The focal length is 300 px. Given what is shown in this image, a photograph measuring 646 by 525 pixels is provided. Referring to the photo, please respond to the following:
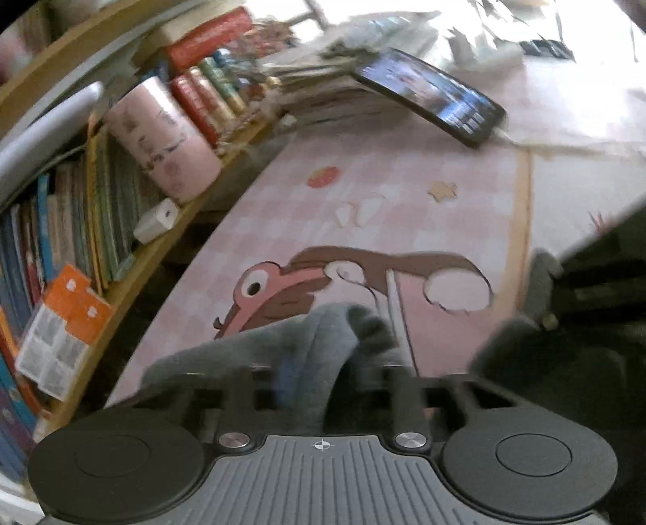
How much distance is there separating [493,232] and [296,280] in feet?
0.444

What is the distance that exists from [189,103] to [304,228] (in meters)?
0.300

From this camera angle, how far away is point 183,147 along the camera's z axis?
30.2 cm

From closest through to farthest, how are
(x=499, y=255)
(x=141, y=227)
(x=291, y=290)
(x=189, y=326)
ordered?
1. (x=499, y=255)
2. (x=291, y=290)
3. (x=189, y=326)
4. (x=141, y=227)

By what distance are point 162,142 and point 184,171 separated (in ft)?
0.152

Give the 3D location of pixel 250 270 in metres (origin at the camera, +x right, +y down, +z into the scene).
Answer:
(-0.060, -0.006, 0.241)

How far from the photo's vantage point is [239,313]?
21.6 centimetres

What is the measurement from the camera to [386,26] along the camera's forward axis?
27.5 centimetres

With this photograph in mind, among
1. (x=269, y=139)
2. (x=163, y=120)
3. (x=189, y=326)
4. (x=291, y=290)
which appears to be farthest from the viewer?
(x=269, y=139)

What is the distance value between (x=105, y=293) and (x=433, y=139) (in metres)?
0.396

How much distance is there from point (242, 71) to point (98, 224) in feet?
1.042

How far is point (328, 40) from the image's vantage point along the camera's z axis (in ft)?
0.993

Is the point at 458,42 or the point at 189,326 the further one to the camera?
the point at 458,42

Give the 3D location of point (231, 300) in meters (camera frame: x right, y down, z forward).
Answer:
(-0.073, 0.017, 0.230)

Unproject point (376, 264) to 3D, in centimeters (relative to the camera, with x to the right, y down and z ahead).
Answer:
(3.3, -0.9, 18.6)

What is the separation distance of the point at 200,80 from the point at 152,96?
150mm

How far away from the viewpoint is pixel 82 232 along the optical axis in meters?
0.285

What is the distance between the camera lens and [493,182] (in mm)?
181

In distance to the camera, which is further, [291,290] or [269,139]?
[269,139]

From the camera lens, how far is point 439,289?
0.512ft

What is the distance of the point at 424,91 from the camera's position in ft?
0.739

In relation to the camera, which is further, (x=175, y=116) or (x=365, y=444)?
(x=175, y=116)

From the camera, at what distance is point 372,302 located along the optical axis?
0.171m
